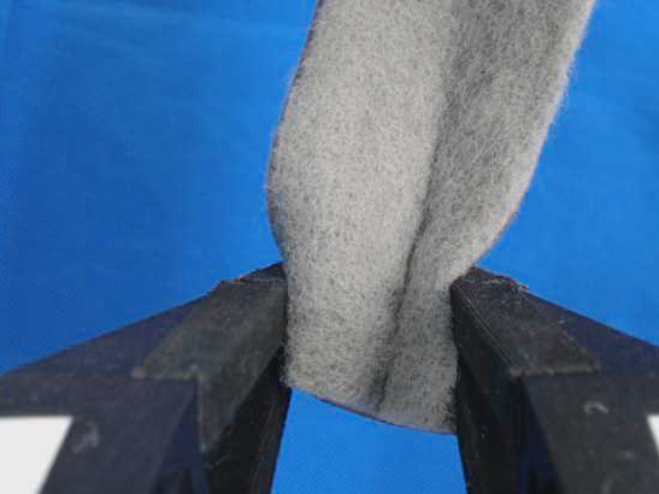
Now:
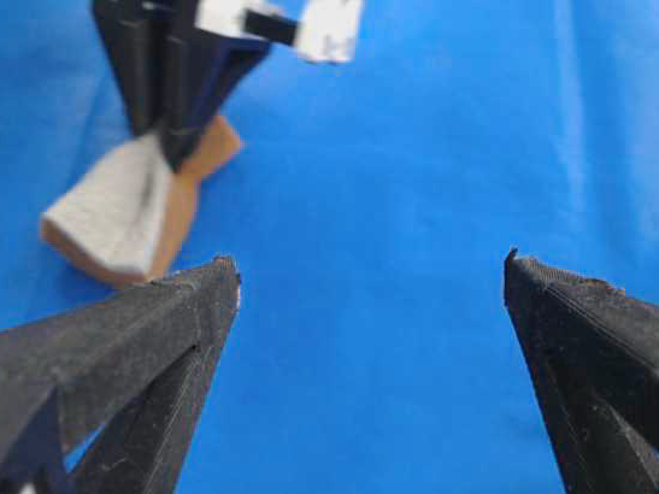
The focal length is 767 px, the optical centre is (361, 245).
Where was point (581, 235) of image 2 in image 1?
out of view
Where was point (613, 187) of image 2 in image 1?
out of view
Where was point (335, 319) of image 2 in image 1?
hidden
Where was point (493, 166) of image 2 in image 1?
[623, 102]
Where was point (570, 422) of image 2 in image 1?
on the gripper
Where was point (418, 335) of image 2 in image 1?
hidden
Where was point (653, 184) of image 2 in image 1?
out of view
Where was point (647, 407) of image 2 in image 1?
on the gripper
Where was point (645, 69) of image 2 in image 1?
out of view
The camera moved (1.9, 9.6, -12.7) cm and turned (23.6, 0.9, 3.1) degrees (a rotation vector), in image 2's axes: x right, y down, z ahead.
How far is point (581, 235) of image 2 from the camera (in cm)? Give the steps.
Same point in image 1: out of view, so can't triangulate
Depth: about 36.8 cm
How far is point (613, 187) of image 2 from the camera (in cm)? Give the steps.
Same point in image 1: out of view, so can't triangulate
Depth: about 38.1 cm
